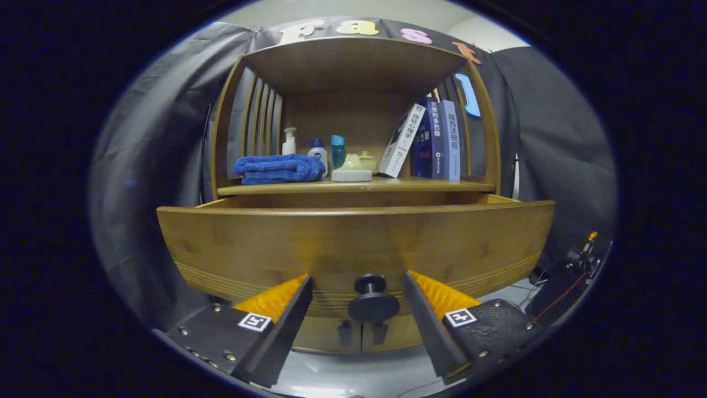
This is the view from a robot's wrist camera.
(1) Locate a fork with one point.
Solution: No fork in view, so I can't say.
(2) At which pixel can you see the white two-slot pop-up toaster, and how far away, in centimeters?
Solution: There isn't a white two-slot pop-up toaster in this view.
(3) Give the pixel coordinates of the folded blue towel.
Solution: x=278, y=169
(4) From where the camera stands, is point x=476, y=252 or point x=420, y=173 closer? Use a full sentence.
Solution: Of the two, point x=476, y=252 and point x=420, y=173, the one nearest the camera is point x=476, y=252.
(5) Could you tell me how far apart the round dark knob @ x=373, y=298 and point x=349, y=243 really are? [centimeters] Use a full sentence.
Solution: From the round dark knob @ x=373, y=298 to point x=349, y=243 it is 5 centimeters.
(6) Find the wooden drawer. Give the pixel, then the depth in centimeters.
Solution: x=354, y=243, 14 centimeters
